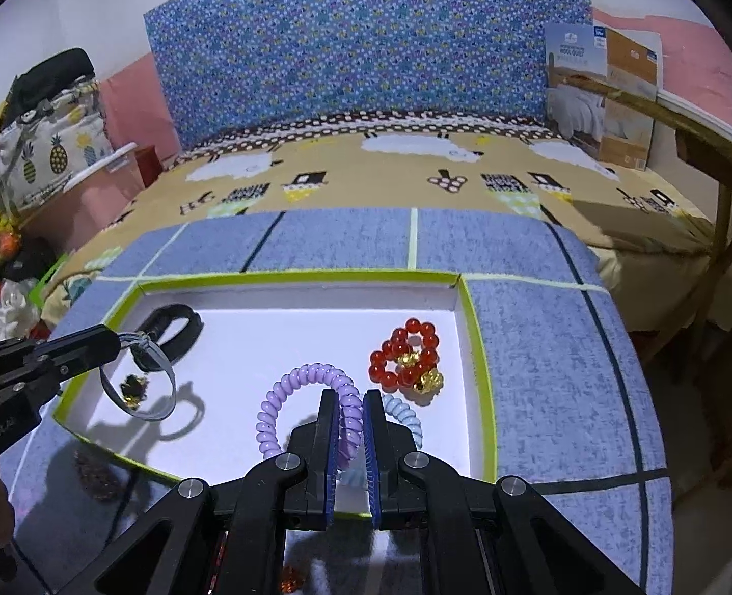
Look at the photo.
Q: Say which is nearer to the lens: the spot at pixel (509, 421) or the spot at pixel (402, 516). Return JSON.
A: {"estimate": "spot at pixel (402, 516)"}
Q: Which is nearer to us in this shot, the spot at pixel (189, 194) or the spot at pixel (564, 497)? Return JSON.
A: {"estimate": "spot at pixel (564, 497)"}
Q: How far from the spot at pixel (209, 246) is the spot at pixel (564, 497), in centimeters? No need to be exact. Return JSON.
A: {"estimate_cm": 39}
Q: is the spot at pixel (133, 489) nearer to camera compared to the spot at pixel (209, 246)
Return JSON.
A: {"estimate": true}
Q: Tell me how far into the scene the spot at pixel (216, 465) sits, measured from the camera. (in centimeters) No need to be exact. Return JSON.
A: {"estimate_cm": 14}
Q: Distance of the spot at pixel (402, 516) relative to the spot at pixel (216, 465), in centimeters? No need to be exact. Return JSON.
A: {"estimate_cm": 13}
